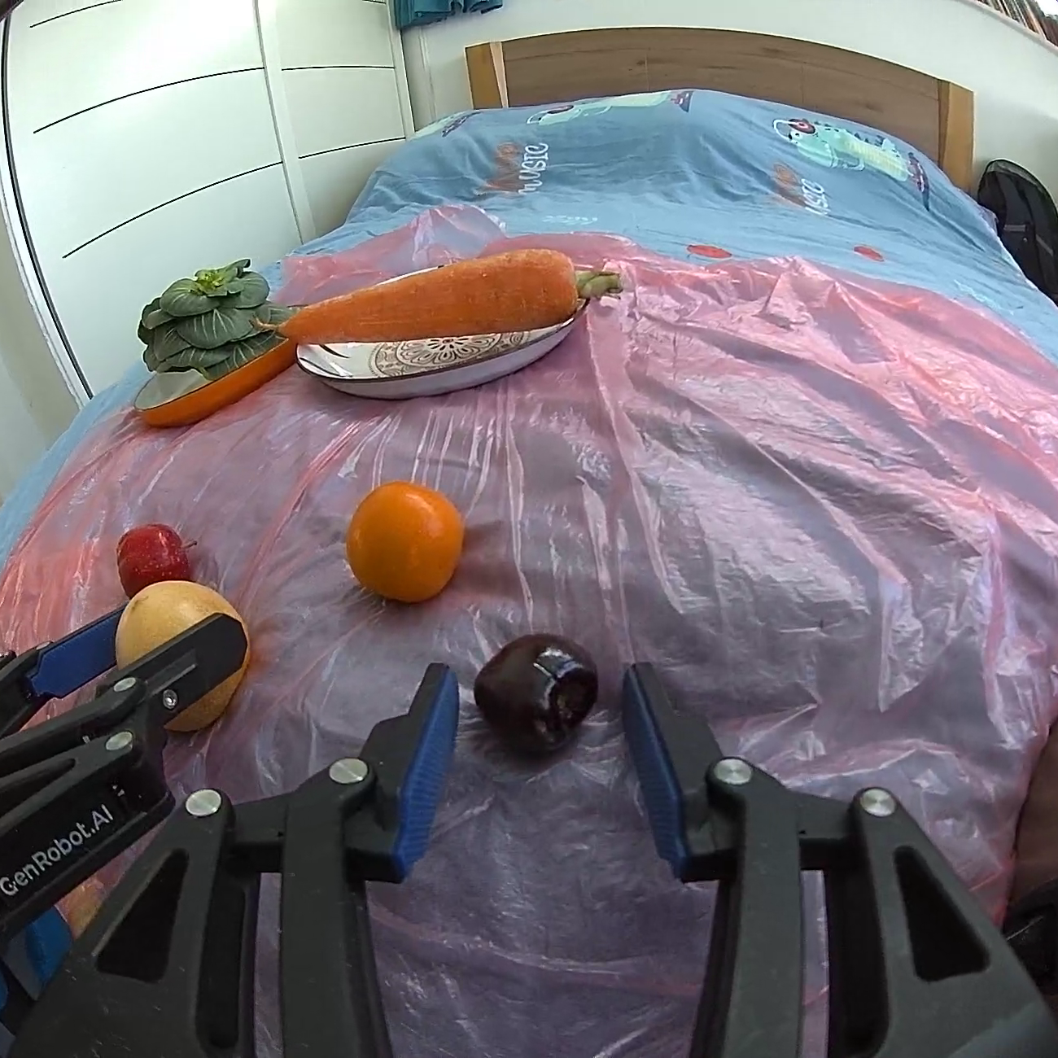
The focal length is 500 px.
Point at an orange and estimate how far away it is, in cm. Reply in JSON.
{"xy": [407, 534], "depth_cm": 14.3}
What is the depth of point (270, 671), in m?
0.140
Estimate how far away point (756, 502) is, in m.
0.150
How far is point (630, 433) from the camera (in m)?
0.183
